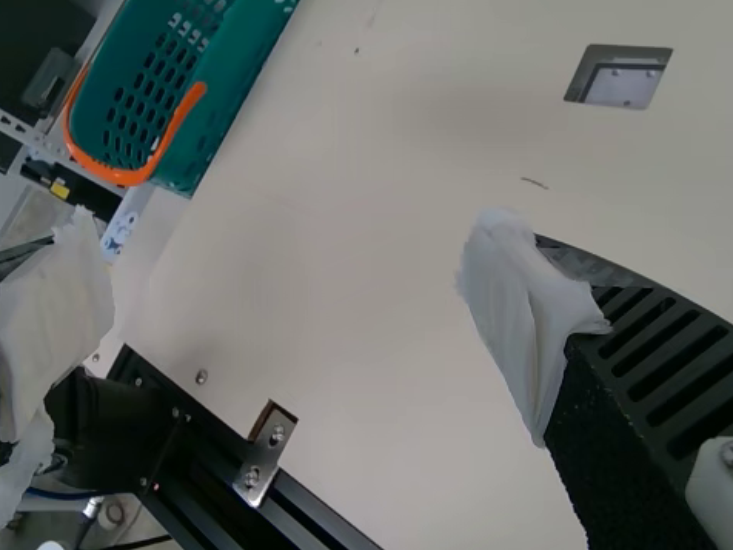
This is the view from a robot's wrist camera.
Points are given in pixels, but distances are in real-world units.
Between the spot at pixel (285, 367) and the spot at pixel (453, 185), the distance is 20.7 centimetres.
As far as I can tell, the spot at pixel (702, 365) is 7.9 centimetres from the camera.
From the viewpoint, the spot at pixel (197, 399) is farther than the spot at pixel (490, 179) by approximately 8.7 centimetres.
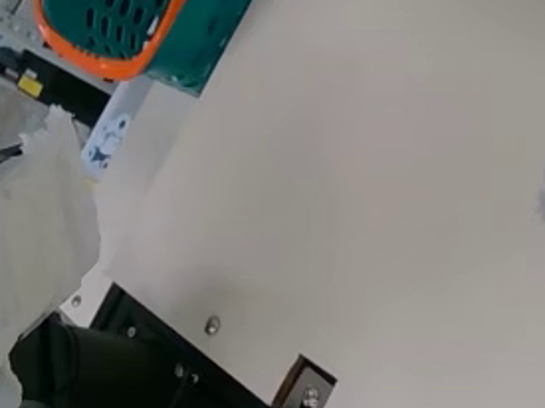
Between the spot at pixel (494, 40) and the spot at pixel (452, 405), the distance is 23.4 centimetres.
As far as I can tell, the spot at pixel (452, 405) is 43.6 centimetres from the camera.
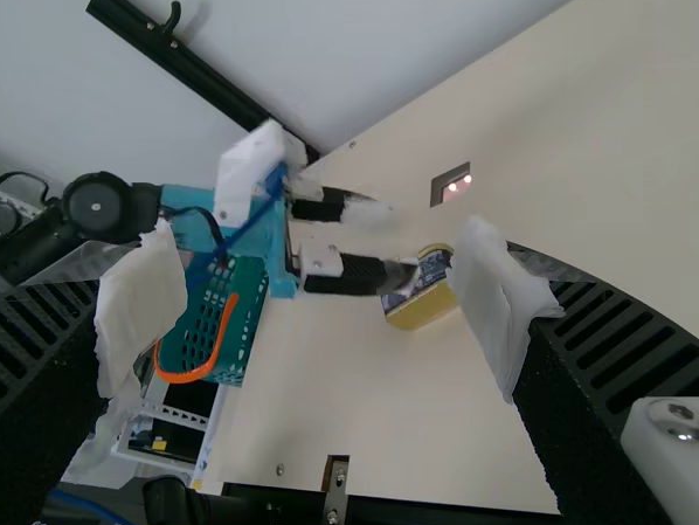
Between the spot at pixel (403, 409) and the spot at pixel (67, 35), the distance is 87.3 centimetres.
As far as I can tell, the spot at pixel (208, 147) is 102.0 centimetres from the camera.
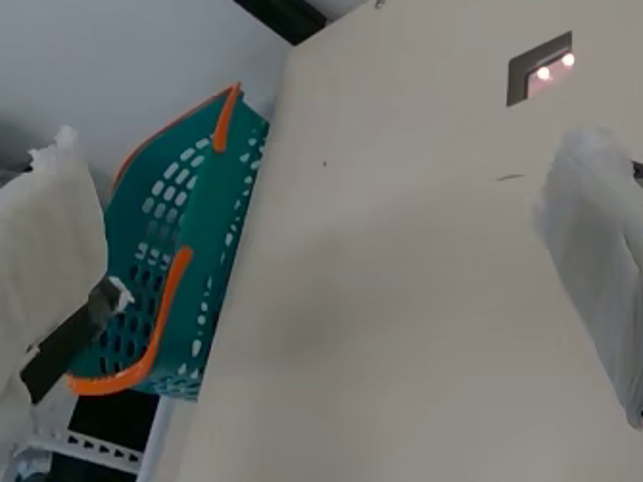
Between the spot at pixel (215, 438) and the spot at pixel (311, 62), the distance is 44.7 centimetres.
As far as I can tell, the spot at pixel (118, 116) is 127.1 centimetres from the camera.
